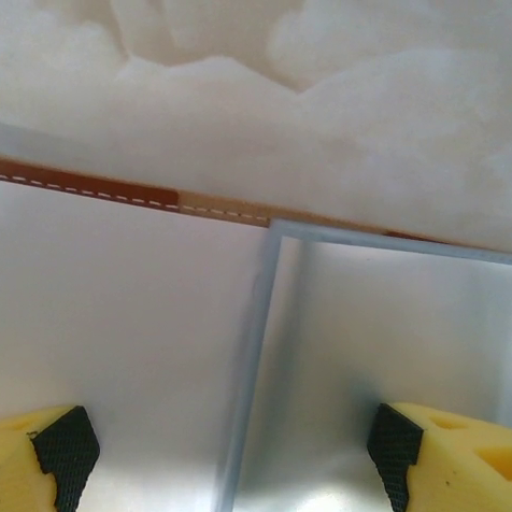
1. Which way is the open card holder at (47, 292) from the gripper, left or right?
left
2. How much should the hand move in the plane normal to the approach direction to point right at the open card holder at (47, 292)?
3.8 cm to the left; 2.9 cm up
